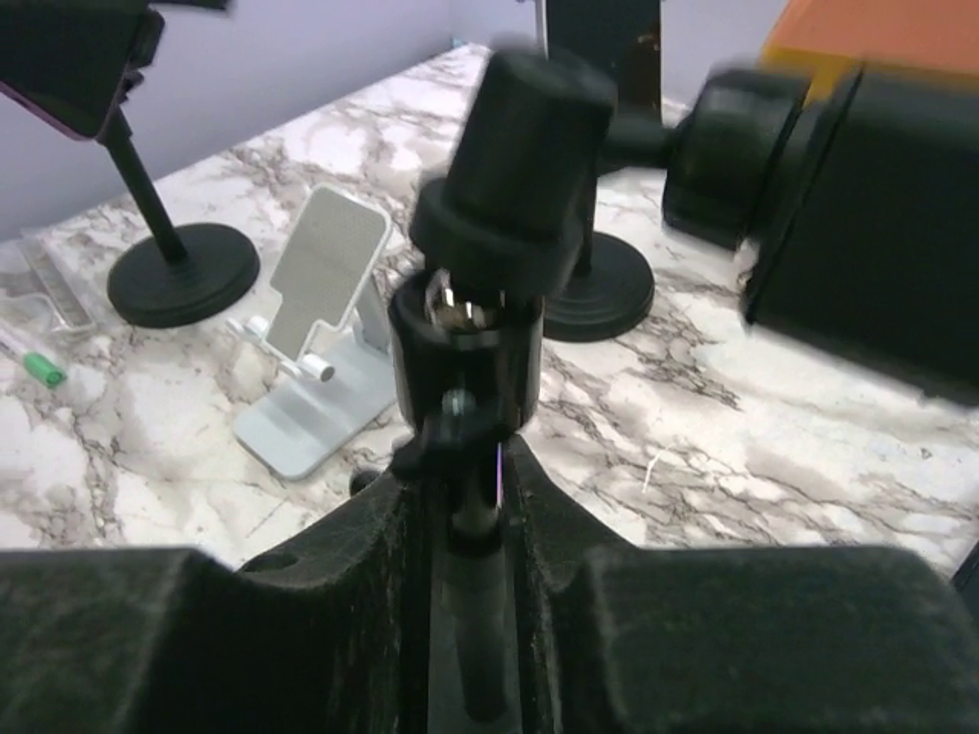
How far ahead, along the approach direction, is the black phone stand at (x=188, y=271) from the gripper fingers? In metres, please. about 0.270 metres
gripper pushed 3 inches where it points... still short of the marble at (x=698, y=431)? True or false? true
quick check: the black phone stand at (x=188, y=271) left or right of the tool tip left
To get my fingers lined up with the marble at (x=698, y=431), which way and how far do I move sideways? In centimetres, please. right by 12.8 centimetres
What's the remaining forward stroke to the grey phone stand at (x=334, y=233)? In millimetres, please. about 182 millimetres
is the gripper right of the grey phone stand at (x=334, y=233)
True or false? true
